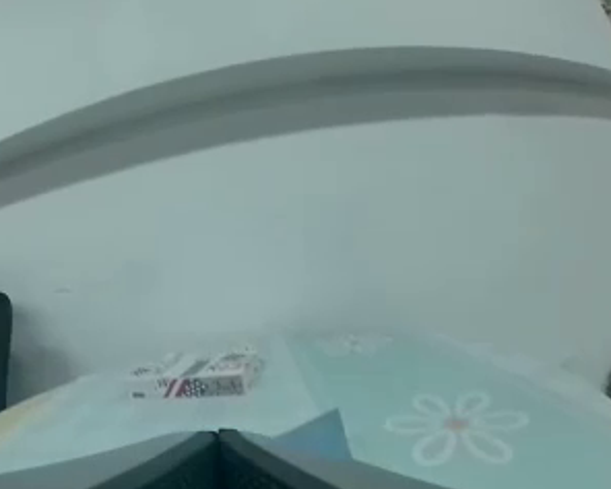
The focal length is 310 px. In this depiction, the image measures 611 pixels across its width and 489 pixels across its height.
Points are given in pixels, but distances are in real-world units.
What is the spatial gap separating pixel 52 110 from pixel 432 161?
1145mm

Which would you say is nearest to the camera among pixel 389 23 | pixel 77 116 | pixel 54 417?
pixel 54 417

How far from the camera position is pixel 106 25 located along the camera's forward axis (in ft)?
2.373

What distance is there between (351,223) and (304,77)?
0.460 m

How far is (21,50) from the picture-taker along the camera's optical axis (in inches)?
26.57

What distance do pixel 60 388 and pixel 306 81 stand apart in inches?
42.97

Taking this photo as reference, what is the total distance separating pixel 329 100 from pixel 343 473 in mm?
1019

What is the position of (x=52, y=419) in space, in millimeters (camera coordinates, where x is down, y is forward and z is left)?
(307, 374, 432)

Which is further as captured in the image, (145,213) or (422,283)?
(422,283)

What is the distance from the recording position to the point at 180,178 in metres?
0.875

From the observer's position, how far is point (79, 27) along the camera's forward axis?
710 millimetres

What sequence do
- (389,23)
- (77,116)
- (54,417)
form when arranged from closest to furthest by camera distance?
(54,417) < (77,116) < (389,23)

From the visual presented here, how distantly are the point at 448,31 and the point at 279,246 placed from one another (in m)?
0.832

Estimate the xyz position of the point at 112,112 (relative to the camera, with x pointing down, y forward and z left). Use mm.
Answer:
(-413, 784, 545)

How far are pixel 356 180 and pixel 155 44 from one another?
69.0 cm

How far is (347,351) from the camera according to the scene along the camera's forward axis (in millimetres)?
626

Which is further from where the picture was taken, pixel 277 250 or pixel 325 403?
pixel 277 250

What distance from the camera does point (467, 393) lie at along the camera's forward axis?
0.380 metres

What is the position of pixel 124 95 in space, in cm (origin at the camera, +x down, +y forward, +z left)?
(-43.1, 73.8, 47.3)

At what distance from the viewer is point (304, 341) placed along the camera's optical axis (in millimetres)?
751

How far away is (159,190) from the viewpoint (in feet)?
2.834

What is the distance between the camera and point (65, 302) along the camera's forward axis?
2.616ft
